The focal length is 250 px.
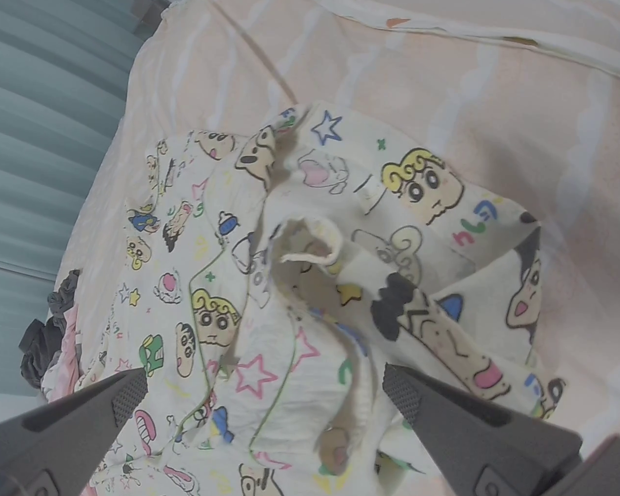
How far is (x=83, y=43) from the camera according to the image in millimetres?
706

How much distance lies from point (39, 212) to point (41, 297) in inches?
25.29

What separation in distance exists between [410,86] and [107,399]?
21.6cm

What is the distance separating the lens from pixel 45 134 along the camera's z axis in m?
0.76

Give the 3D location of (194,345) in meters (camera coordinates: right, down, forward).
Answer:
(-0.100, 0.088, 0.200)

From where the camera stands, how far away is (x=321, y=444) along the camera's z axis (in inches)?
4.12

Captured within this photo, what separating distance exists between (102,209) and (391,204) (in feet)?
2.54

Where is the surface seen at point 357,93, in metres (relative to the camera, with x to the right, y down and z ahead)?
(0.037, -0.107, 0.162)

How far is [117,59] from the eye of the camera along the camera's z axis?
0.89 meters

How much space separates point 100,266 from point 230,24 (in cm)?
52.5

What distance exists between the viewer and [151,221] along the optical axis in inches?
11.68

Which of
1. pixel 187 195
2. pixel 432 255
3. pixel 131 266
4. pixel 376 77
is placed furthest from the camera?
pixel 131 266

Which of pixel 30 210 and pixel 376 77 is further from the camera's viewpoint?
pixel 30 210

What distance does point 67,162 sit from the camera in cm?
91.5

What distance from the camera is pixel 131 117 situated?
0.45m

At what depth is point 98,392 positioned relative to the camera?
1.96 inches

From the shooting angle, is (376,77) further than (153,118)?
No

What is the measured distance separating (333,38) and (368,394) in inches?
9.74

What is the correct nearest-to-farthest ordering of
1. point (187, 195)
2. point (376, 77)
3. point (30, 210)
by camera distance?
point (376, 77) < point (187, 195) < point (30, 210)

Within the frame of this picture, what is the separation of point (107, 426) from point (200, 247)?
186 mm

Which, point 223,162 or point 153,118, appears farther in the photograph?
point 153,118

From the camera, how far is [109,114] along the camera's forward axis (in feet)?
3.19

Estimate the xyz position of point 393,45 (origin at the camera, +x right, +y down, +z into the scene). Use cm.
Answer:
(7.2, -15.4, 16.3)
